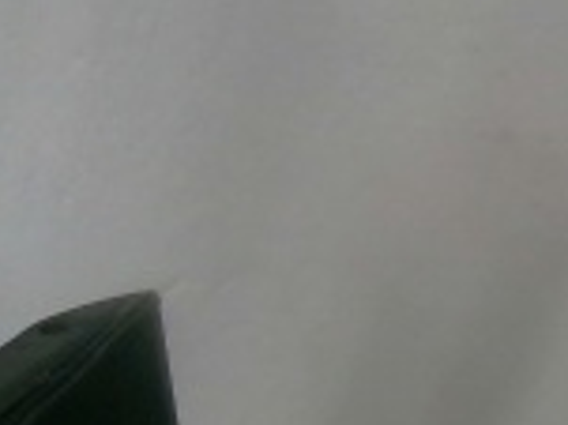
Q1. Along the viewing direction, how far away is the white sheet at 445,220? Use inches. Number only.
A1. 7.3

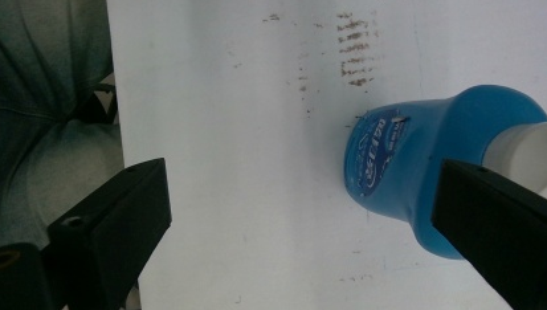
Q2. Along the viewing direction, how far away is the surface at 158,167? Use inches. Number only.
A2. 3.5

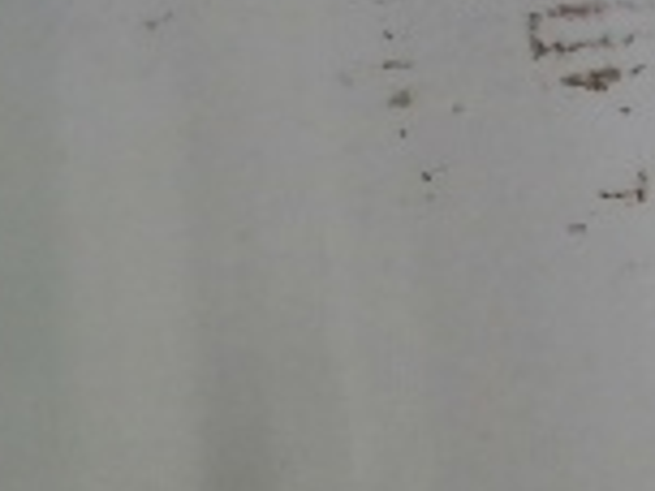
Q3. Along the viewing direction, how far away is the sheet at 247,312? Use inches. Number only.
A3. 9.1

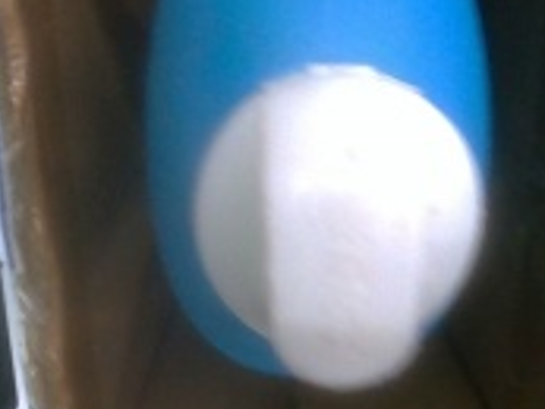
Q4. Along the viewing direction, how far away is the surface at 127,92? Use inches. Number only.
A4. 7.0

